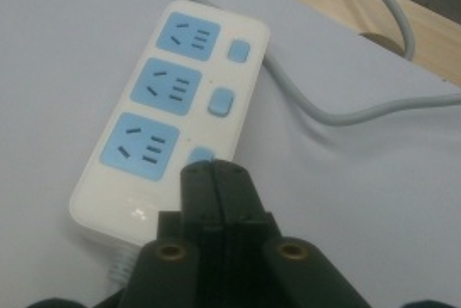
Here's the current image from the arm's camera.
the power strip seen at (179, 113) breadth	2.8 inches
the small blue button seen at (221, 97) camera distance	8.4 inches
